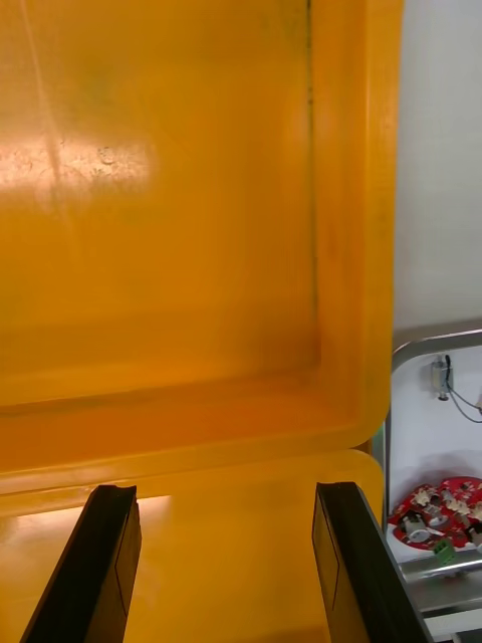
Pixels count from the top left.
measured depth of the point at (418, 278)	0.272 m
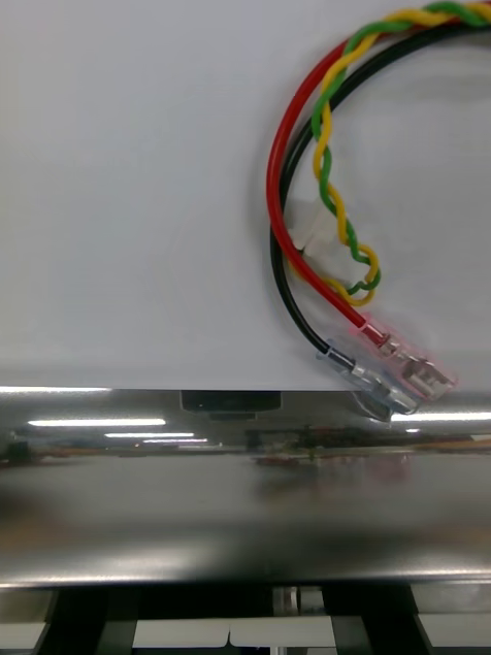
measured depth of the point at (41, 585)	0.064 m
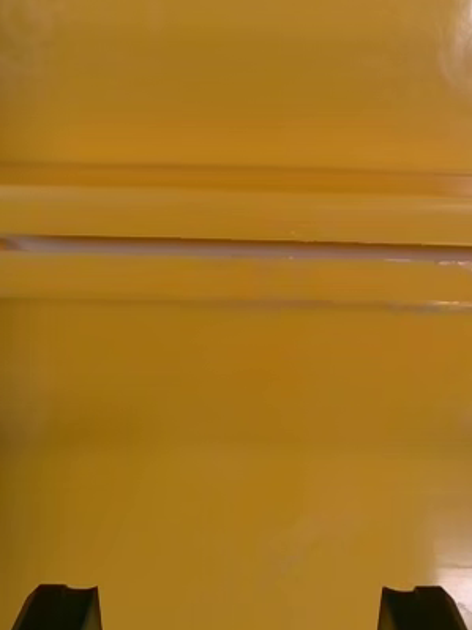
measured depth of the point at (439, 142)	0.244 m
